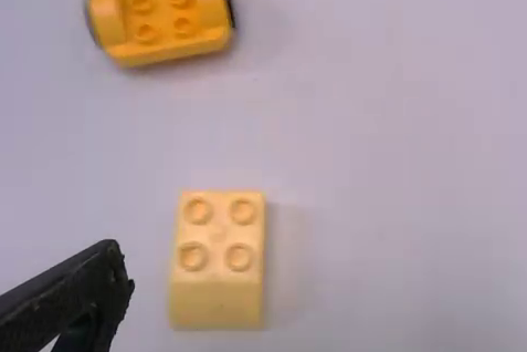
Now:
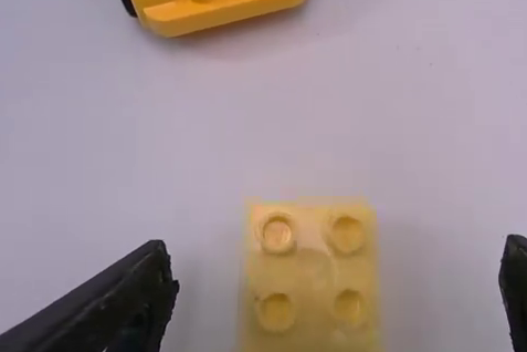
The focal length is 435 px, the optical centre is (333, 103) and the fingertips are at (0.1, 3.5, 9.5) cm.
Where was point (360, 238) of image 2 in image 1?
[250, 213]
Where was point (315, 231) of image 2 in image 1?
[222, 209]
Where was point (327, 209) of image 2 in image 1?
[231, 195]
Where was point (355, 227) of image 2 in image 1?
[247, 206]
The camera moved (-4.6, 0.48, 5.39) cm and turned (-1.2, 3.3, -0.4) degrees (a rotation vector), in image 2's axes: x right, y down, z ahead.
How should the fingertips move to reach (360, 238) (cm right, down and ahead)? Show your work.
Same point in image 1: (250, 213)
Lens distortion: small
Without the rotation = (250, 213) rotated by (1.2, -3.3, 0.4) degrees = (223, 204)
Disparity in x = 223 − 360 = -137 px
Pixels from centre = 223 − 333 = -110 px
Depth = (focal length × move right − pixels from centre × move ahead) / disparity = (435 × (-4.6) − (-110) × 5.39) / (-137) = (-2001 − (-592.9)) / (-137) = -1408.1 / (-137) = 10.3 cm
Right of the camera = (x − centre x) × depth / focal length = (360 − 333) × 10.3 / 435 = 0.6 cm
Down from the camera = (y − centre y) × depth / focal length = (238 − 103) × 10.3 / 435 = 3.2 cm
Offset = (right, down, depth) − fingertips = (0.6, 3.2, 10.3) − (0.1, 3.5, 9.5) = (0.5, -0.3, 0.8) cm
Between the fingers? maybe
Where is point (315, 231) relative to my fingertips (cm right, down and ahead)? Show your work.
Same point in image 1: (222, 209)
Lens distortion: small
Without the rotation = (222, 209) rotated by (1.2, -3.3, 0.4) degrees = (195, 200)
Disparity in x = 195 − 315 = -120 px
Pixels from centre = 195 − 333 = -138 px
Depth = (focal length × move right − pixels from centre × move ahead) / disparity = (435 × (-4.6) − (-138) × 5.39) / (-120) = (-2001 − (-743.82)) / (-120) = -1257.18 / (-120) = 10.5 cm
Right of the camera = (x − centre x) × depth / focal length = (315 − 333) × 10.5 / 435 = -0.4 cm
Down from the camera = (y − centre y) × depth / focal length = (231 − 103) × 10.5 / 435 = 3.1 cm
Offset = (right, down, depth) − fingertips = (-0.4, 3.1, 10.5) − (0.1, 3.5, 9.5) = (-0.5, -0.4, 1.0) cm
Between the fingers? maybe
